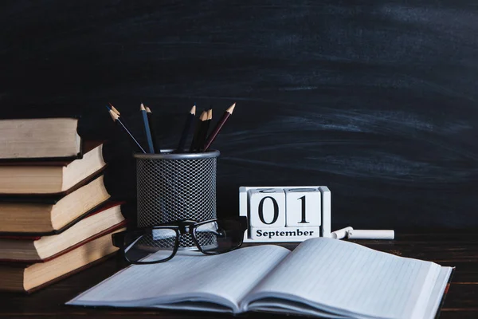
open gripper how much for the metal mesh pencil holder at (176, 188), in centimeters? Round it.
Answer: 9 centimeters
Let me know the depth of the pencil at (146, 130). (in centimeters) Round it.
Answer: 104 centimeters
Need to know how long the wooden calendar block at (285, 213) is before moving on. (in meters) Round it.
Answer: 0.10 meters
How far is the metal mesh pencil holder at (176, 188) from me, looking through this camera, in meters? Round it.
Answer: 1.00 meters
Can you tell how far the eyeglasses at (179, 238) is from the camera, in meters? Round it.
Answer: 0.98 meters
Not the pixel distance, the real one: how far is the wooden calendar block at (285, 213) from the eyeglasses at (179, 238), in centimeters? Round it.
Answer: 14 centimeters
